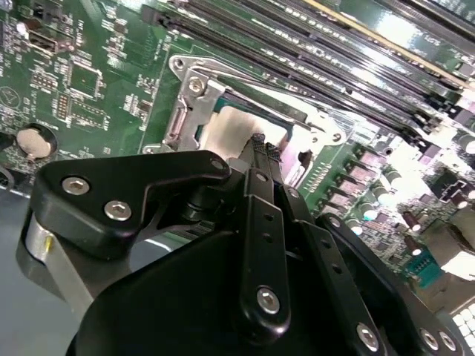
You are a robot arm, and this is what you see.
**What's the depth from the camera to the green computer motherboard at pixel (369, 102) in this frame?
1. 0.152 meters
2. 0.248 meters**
1. 0.152 meters

